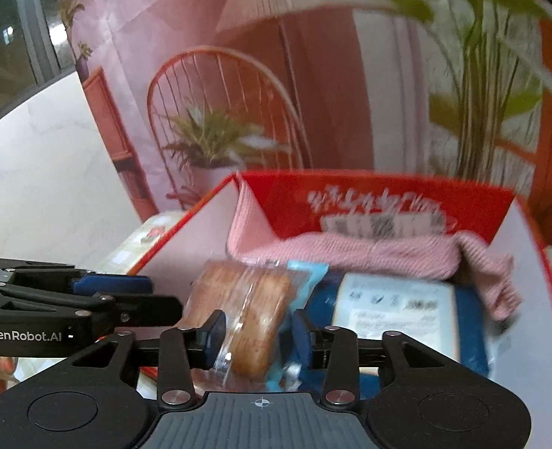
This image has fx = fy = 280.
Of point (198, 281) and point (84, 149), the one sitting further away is point (84, 149).
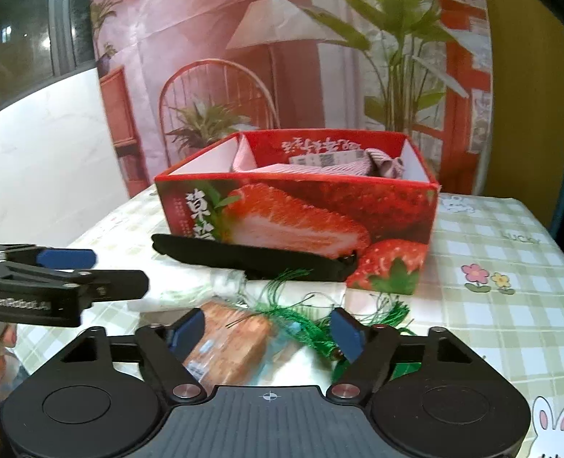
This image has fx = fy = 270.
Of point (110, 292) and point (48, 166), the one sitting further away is point (48, 166).
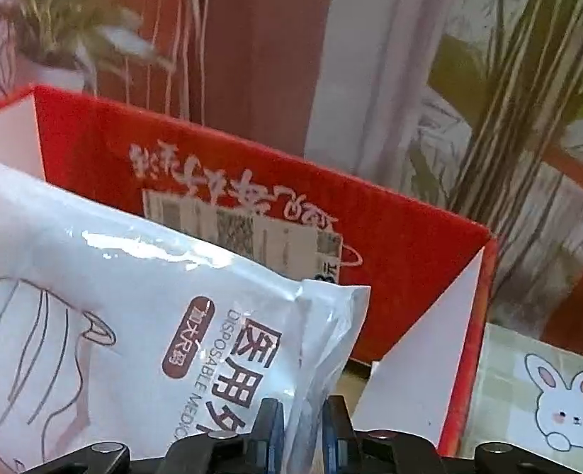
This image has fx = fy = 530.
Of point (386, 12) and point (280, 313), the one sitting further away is point (386, 12).
